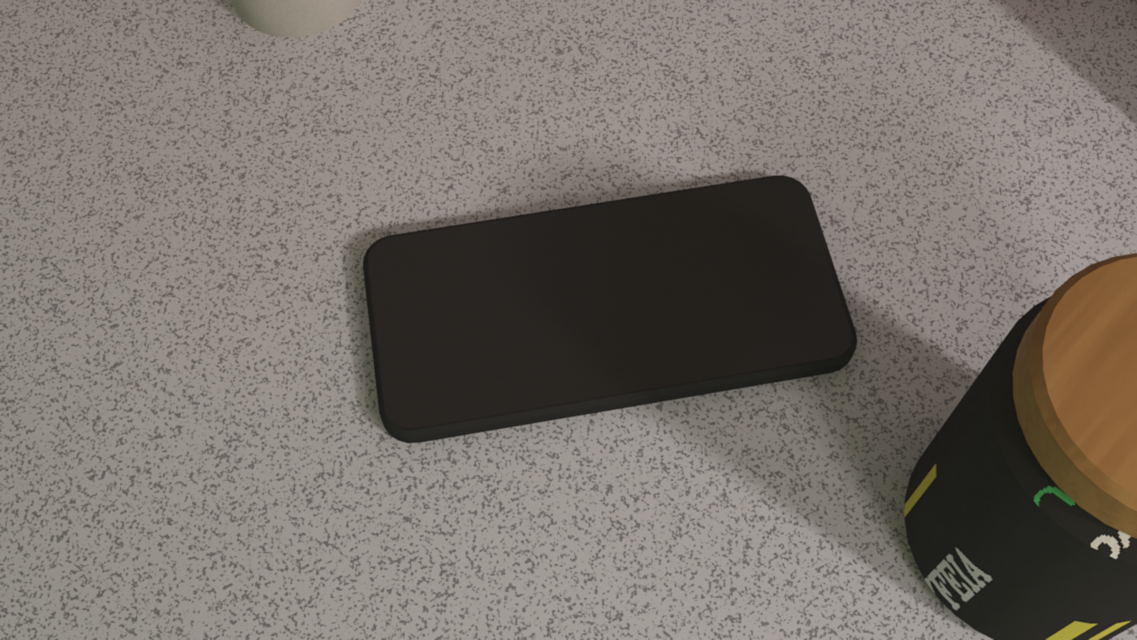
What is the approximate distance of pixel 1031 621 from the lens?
0.292 m

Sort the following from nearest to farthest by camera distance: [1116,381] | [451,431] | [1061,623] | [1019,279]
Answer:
[1116,381] → [1061,623] → [451,431] → [1019,279]

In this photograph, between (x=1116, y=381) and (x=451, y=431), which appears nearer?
(x=1116, y=381)

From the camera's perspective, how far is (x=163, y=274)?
1.239ft

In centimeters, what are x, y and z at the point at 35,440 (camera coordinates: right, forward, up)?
(-16.1, 35.1, -3.6)

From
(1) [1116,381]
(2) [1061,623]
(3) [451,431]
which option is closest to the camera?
(1) [1116,381]

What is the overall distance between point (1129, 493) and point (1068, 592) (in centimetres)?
4.8

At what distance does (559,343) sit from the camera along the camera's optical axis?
1.165 ft

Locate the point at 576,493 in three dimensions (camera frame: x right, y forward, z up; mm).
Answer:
(2, 341, -51)

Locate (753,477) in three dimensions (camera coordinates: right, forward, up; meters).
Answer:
(0.055, 0.343, -0.047)

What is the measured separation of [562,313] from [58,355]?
159 mm

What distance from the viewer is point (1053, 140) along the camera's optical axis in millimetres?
398

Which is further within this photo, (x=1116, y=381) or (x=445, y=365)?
(x=445, y=365)

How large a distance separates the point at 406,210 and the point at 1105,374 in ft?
0.743

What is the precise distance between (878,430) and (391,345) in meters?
0.150

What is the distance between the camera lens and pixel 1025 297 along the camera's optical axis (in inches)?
14.57

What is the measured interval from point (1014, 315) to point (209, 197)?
26.6 cm

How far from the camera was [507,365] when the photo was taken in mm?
352

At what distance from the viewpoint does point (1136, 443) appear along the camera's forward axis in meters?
0.235

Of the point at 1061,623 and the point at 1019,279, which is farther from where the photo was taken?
the point at 1019,279

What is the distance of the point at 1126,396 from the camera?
240 mm

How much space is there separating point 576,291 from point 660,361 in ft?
0.116

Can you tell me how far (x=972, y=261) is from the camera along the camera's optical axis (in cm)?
37.6
